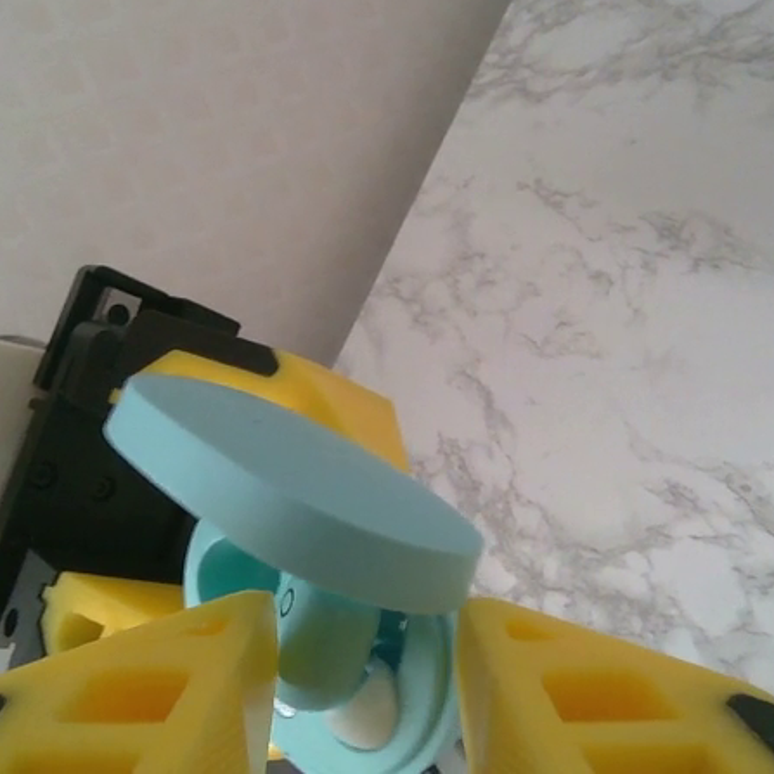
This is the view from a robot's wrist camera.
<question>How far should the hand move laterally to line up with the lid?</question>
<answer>left: 1.0 cm</answer>
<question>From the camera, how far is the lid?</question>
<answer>7.5 cm</answer>
